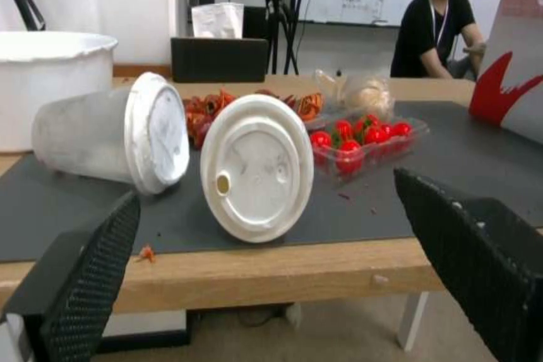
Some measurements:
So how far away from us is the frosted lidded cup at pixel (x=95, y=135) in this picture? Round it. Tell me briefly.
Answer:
The depth is 0.28m.
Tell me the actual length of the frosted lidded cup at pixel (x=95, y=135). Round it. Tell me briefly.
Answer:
I make the frosted lidded cup at pixel (x=95, y=135) about 0.16m.
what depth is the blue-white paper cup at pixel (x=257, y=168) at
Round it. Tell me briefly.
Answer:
That's 0.23m.
